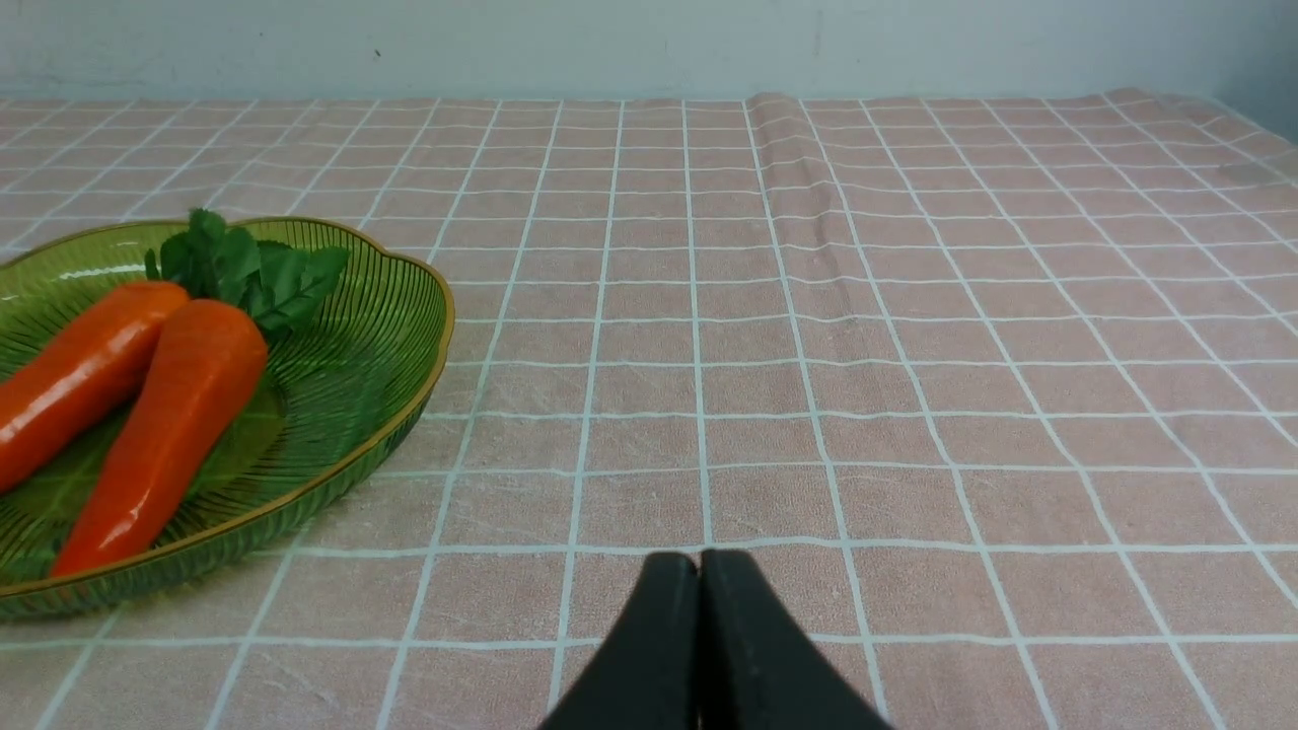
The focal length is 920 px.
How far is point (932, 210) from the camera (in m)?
0.543
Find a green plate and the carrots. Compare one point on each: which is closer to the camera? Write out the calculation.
Green plate: pixel (385, 344), depth ≈ 40.0 cm
Carrots: pixel (76, 375), depth ≈ 33.3 cm
Comparison: 33.3 < 40.0
Answer: carrots
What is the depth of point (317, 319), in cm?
41.9
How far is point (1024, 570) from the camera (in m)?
0.307
